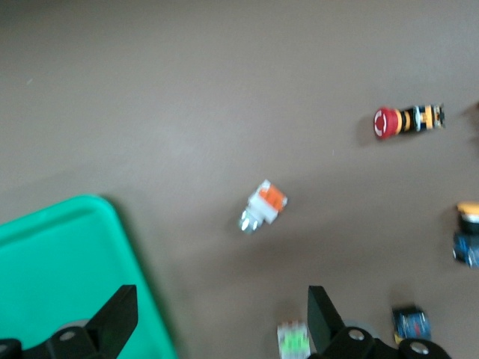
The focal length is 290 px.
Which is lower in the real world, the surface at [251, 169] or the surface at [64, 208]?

The surface at [251, 169]

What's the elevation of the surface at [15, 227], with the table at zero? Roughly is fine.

2 cm

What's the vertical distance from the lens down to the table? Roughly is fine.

38 cm

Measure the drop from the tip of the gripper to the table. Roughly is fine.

22 cm

